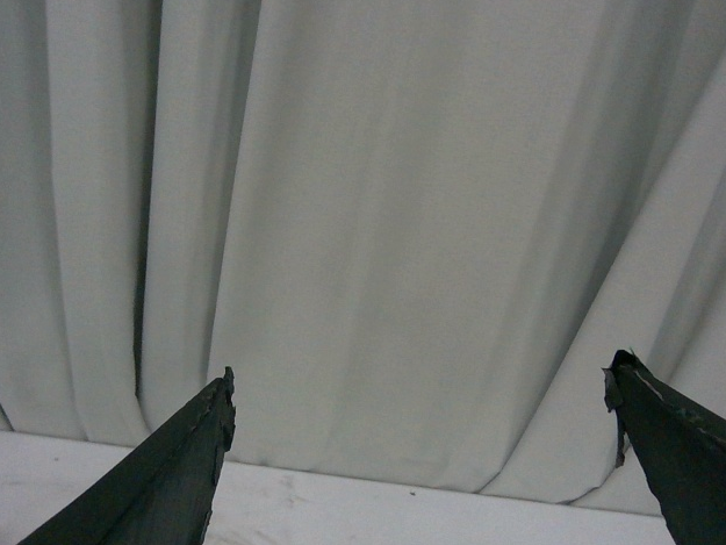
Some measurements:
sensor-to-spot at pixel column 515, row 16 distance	33.2 centimeters
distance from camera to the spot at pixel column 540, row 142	37.0 centimeters
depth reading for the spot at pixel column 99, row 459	50.8 centimeters
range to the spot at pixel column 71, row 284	40.4 centimeters
